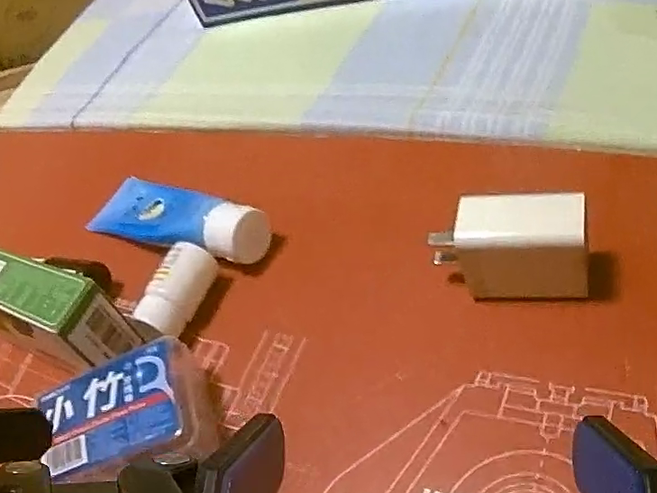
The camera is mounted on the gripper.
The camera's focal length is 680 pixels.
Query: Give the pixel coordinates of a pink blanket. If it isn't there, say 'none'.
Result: none
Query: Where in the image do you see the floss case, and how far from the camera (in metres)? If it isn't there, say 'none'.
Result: (x=125, y=410), 0.255 metres
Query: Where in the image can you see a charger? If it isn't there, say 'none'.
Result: (x=522, y=245)
